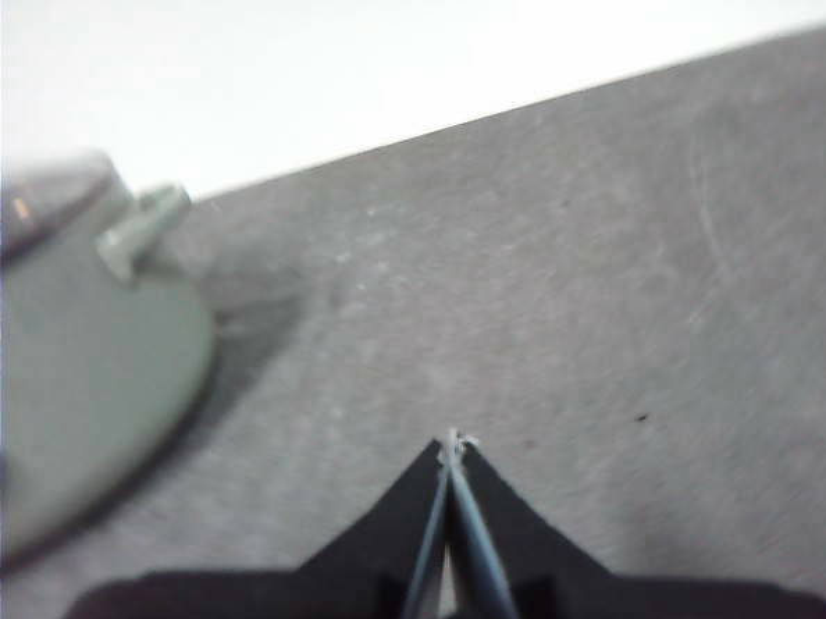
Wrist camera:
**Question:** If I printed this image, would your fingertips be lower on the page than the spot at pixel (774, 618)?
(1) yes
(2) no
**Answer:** 2

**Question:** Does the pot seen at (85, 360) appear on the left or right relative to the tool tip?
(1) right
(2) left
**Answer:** 2

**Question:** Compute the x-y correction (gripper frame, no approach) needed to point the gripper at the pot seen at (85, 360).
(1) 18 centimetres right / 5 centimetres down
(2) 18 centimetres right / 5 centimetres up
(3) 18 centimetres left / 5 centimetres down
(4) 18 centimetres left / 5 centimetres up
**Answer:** 3

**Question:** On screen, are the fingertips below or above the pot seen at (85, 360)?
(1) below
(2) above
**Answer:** 1

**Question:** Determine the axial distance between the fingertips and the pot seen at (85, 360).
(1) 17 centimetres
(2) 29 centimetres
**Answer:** 1

